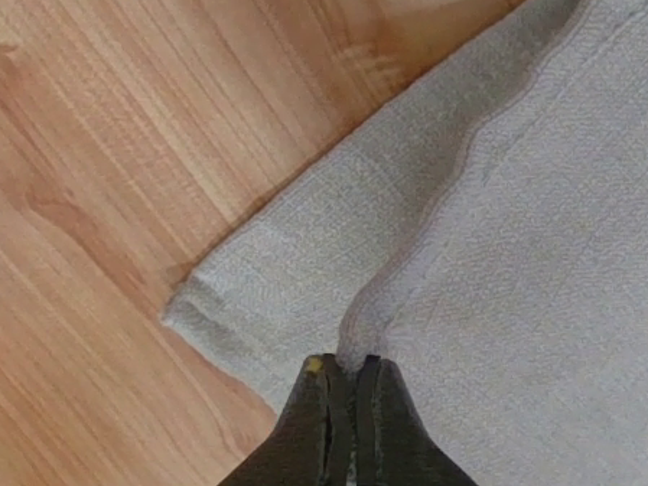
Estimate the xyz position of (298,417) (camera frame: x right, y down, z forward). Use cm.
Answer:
(-0.3, 2.1, 11.3)

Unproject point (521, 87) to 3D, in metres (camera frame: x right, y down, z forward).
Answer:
(0.036, -0.028, 0.170)

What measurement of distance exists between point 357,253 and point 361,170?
0.065 feet

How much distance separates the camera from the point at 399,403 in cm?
12.0

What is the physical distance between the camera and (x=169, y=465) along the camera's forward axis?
237 millimetres

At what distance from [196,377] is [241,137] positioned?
66 millimetres

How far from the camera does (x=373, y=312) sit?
20.2 cm

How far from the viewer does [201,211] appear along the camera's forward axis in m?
0.190

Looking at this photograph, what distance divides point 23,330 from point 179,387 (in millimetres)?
37

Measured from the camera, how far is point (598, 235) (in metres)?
0.190

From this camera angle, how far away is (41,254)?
0.640ft

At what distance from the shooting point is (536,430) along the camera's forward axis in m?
0.223

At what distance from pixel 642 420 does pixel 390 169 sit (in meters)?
0.095

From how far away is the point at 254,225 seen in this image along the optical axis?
0.189m

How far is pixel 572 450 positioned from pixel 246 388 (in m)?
0.082

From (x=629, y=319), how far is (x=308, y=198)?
7.7 cm

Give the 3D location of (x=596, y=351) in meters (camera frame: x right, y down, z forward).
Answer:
(0.062, 0.024, 0.209)

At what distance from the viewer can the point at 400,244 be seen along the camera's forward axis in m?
0.192
